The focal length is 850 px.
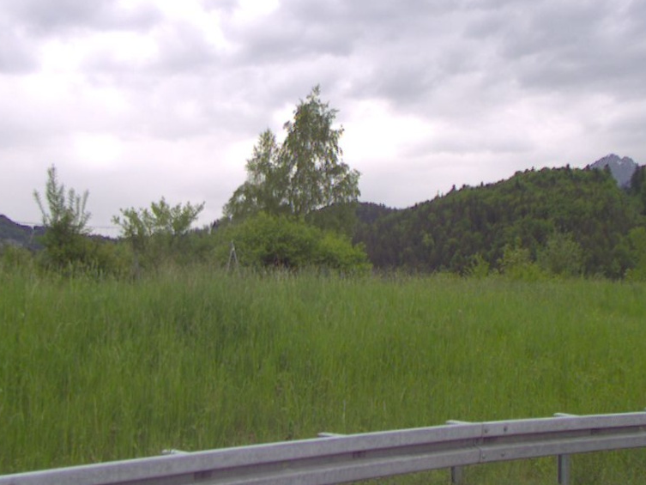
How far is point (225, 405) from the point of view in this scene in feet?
28.0

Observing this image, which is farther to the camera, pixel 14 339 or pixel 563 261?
pixel 563 261

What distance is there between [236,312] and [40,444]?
4.19m

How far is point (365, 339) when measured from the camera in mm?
10310

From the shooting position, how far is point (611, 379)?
12.0m

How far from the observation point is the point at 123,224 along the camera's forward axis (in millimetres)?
17740

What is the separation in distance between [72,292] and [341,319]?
384 cm

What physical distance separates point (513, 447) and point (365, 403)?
287cm

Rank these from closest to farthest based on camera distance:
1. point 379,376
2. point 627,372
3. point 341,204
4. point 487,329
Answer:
point 379,376
point 627,372
point 487,329
point 341,204

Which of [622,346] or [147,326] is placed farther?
[622,346]

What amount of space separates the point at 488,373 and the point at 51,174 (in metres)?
9.97

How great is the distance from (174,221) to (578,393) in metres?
10.5

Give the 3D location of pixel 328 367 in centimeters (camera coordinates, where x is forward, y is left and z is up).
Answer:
(968, -4, -138)

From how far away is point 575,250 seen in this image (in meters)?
42.7

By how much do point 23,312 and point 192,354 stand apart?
1.99 m

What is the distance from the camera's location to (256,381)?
916cm

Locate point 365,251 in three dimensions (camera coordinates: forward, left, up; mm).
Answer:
(27099, -1262, -275)

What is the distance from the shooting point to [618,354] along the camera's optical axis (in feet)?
42.8

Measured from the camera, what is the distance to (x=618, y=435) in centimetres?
749

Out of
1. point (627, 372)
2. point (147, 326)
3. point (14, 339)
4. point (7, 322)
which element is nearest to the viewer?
point (14, 339)

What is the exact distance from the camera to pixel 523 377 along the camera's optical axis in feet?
36.4

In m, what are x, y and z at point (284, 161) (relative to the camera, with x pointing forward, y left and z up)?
(44.85, 2.09, 3.98)

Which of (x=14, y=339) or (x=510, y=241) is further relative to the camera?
(x=510, y=241)
